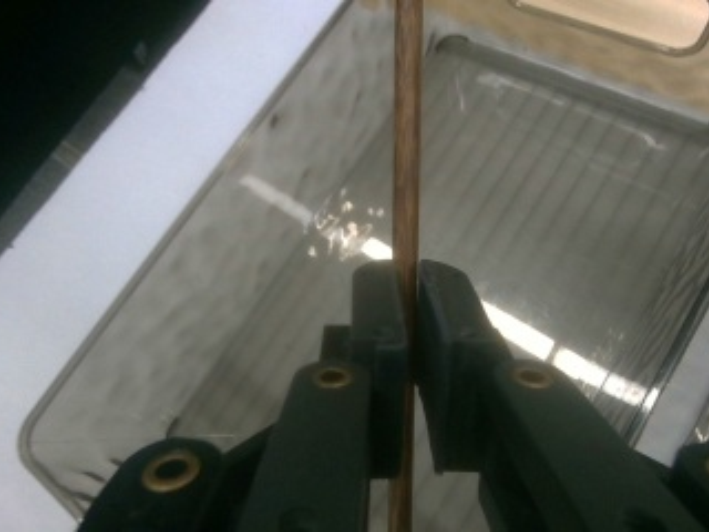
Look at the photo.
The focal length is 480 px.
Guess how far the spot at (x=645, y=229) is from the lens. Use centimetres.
Seen from the camera, the spot at (x=645, y=229) lies at a depth of 20.2 cm.
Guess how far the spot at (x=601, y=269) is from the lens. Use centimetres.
Seen from the camera, the spot at (x=601, y=269) lies at a depth of 20.2 cm.
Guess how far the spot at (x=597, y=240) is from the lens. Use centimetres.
Seen from the camera, the spot at (x=597, y=240) lies at a depth of 20.6 cm.
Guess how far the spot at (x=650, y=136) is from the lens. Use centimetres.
Seen from the camera, the spot at (x=650, y=136) lies at a depth of 21.5 cm.
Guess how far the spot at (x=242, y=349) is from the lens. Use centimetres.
Seen from the camera, the spot at (x=242, y=349) lies at a depth of 23.0 cm.
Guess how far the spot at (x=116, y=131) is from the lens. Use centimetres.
Seen from the camera, the spot at (x=116, y=131) lies at a depth of 29.7 cm.
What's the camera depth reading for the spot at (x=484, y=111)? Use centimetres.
In this image, the depth of the spot at (x=484, y=111) is roughly 24.0 cm.
